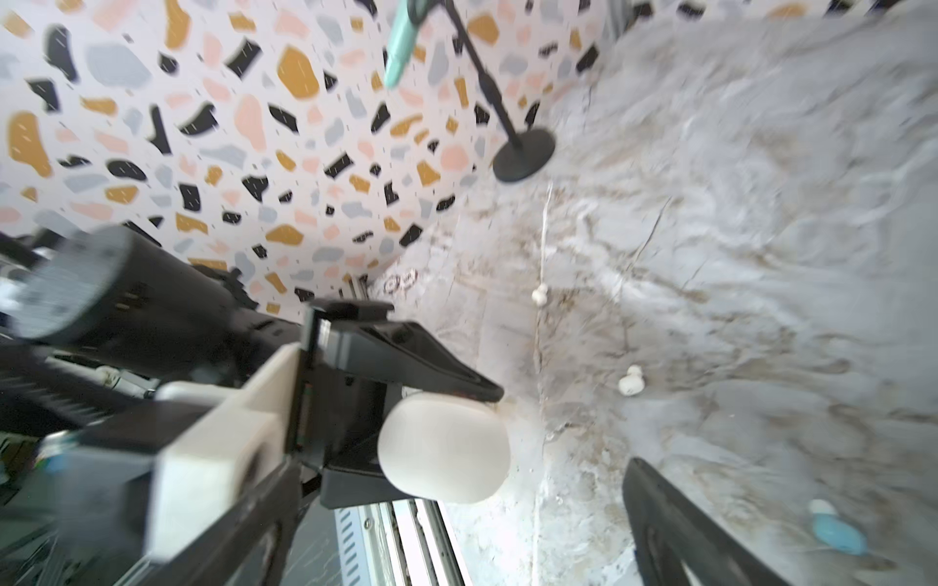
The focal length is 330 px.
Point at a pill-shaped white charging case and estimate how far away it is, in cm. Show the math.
Pixel: (445, 457)
Edges: (379, 435), (510, 461)
Apparent size = sqrt((510 - 379)^2 + (461 - 435)^2) = 134 px
Physical size: about 5.7 cm
Depth = focal length * physical size / apparent size = 330 * 5.7 / 134 = 14.0 cm
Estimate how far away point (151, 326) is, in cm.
15.1
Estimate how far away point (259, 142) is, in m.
0.529
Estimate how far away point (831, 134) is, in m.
0.326
